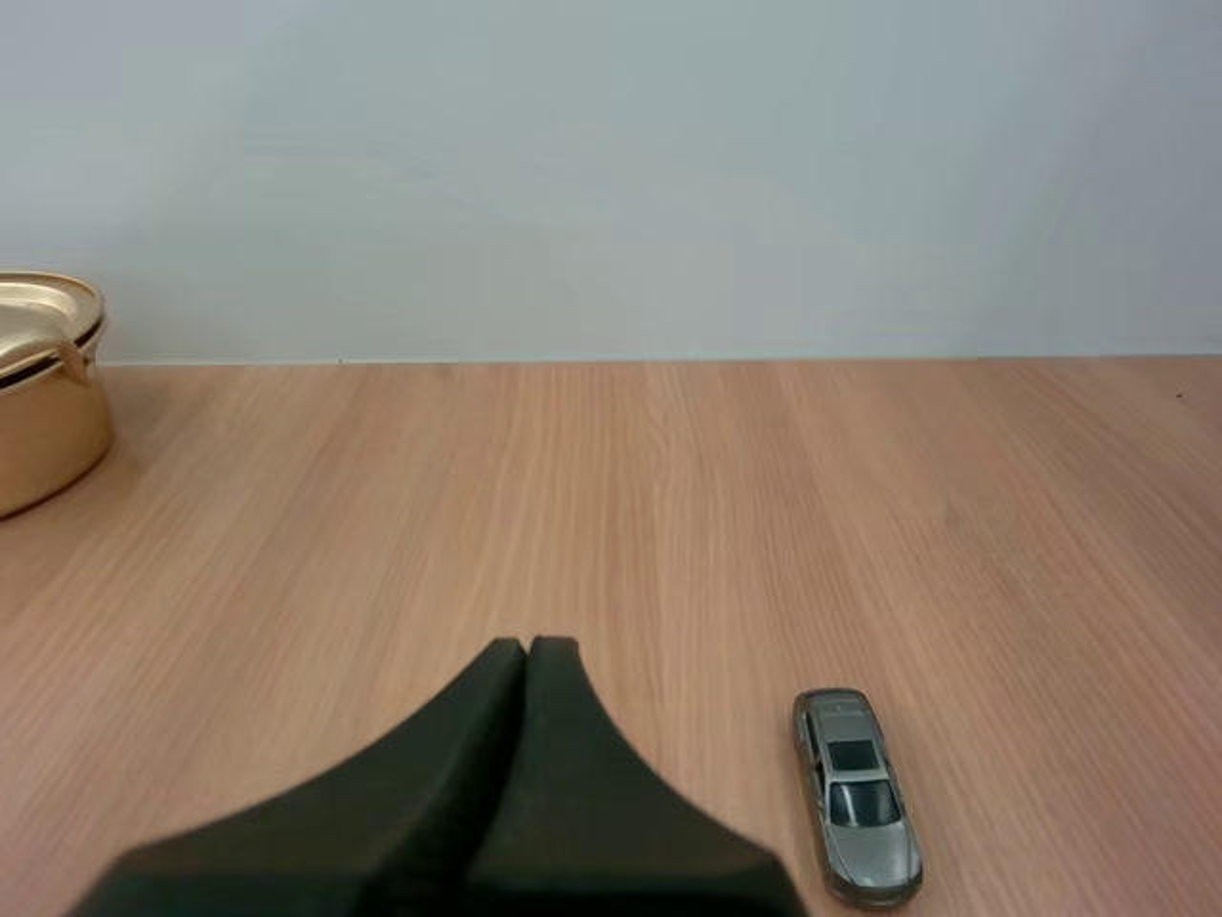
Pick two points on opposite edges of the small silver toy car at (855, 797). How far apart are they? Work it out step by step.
Real size ~ 2.6 cm
Edges: (810, 807), (898, 788)
Size in pixels = sqrt((898 - 810)**2 + (807 - 788)**2) = 90 px
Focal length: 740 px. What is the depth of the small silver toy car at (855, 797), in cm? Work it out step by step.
Distance = focal length * real size / size in pixels = 740 * 2.6 / 90 = 21.4 cm
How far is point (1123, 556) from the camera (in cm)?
32.2
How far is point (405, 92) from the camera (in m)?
0.392
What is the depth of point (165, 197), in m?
0.425
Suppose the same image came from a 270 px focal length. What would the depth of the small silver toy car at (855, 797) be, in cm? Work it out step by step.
Distance = focal length * real size / size in pixels = 270 * 2.6 / 90 = 7.8 cm
